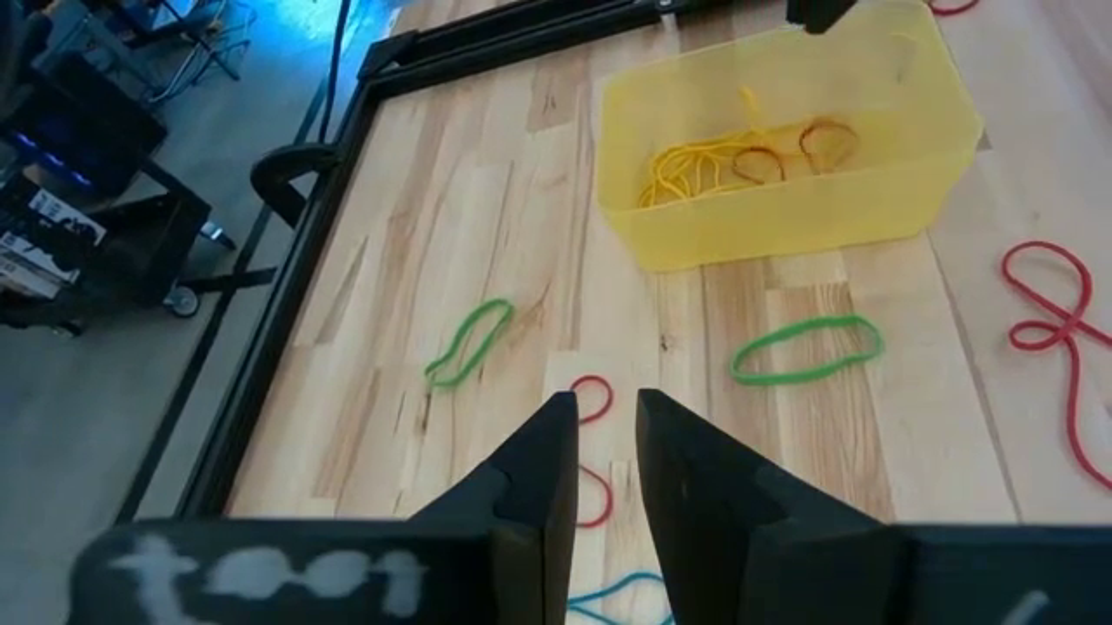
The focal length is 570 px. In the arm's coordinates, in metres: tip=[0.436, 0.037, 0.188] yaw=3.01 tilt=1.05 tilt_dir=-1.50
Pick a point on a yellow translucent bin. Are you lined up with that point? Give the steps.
Yellow translucent bin: pixel (866, 75)
Going straight down, the gripper lands at: (726, 606)
Error right in the picture ~ 0.142 m
Error up in the picture ~ 0.279 m
Picture right, in the arm's axes = (cos(yaw), sin(yaw)) = (cos(3.01), sin(3.01)) = (-0.991, 0.131)
Picture up, in the arm's axes = (-sin(yaw), cos(yaw)) = (-0.131, -0.991)
Move = error right * picture right + error up * picture up = 0.142 * (-0.991, 0.131) + 0.279 * (-0.131, -0.991) = (-0.177, -0.258) m
Goal = tip + move = (0.436, 0.037) + (-0.177, -0.258) = (0.259, -0.221) m
Length of the move = sqrt((-0.177)**2 + (-0.258)**2) = 0.313 m
Lined up (within 0.02 m)? 0.313 >= 0.02, so no
